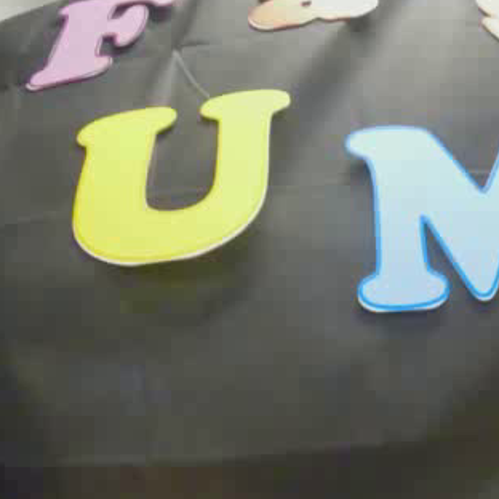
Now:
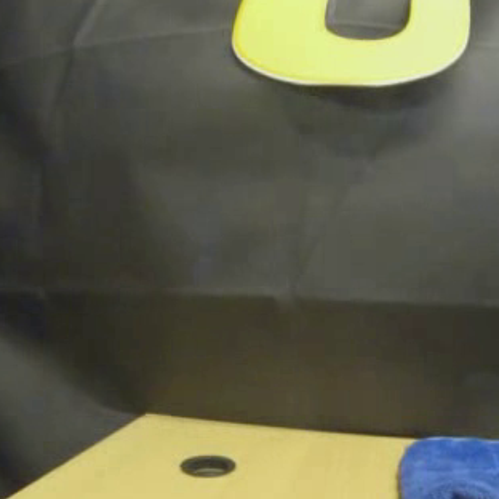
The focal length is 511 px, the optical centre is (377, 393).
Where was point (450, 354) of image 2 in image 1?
[294, 492]
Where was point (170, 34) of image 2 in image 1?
[27, 219]
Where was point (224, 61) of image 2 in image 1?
[71, 244]
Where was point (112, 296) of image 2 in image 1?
[14, 464]
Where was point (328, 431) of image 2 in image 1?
out of view
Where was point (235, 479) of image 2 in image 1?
out of view
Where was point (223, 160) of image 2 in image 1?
[79, 342]
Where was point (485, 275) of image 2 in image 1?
[311, 417]
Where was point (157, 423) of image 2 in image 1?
out of view
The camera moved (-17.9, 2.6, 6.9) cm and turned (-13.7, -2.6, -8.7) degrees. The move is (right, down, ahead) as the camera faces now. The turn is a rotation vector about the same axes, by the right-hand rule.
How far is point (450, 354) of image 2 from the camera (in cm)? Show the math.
Match in image 1: (294, 492)
Lens distortion: too large to triangulate
Depth ≈ 62.0 cm
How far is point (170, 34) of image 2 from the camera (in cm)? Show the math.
Match in image 1: (27, 219)
Lens distortion: too large to triangulate
Depth ≈ 47.7 cm
